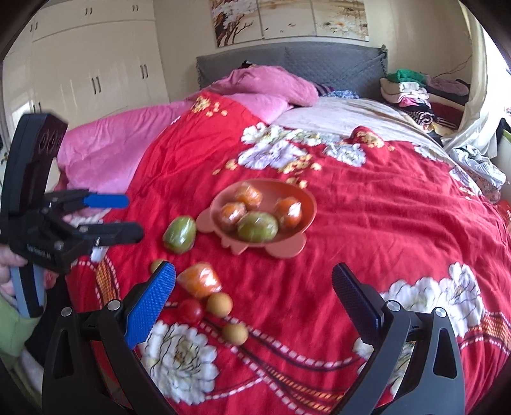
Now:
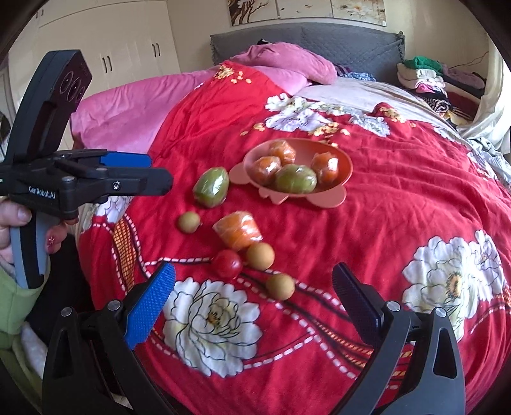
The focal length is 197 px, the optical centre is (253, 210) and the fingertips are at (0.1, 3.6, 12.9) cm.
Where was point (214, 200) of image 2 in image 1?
[182, 248]
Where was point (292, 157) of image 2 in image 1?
[257, 201]
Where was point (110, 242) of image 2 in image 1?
[94, 281]
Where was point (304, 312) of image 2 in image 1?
[255, 357]
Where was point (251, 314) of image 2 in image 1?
[209, 356]
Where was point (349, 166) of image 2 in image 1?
[313, 209]
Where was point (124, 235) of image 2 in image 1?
[105, 276]
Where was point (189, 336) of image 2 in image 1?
[160, 370]
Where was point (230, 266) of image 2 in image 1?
[193, 313]
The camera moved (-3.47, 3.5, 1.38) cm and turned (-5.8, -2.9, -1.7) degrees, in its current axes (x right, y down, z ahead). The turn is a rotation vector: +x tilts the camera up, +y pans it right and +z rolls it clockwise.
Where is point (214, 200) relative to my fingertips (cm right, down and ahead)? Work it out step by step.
Same point in image 1: (182, 248)
Lens distortion: too large to triangulate
Depth: about 23.9 cm
Right of the camera = (x - centre x) * depth / focal length = (214 - 253) * 23.9 / 197 = -4.7 cm
Down from the camera = (y - centre y) * depth / focal length = (200 - 210) * 23.9 / 197 = -1.2 cm
From the fingertips = (right, down, depth) - fingertips = (-4.7, -1.2, 23.9) - (0.1, 3.6, 12.9) = (-4.8, -4.8, 11.0) cm
Between the fingers? no
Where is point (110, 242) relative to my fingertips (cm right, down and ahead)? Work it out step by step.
Same point in image 1: (94, 281)
Lens distortion: too large to triangulate
Depth: about 22.6 cm
Right of the camera: about -20.5 cm
Down from the camera: about 4.7 cm
From the fingertips = (right, down, depth) - fingertips = (-20.5, 4.7, 22.6) - (0.1, 3.6, 12.9) = (-20.6, 1.1, 9.7) cm
Between the fingers? no
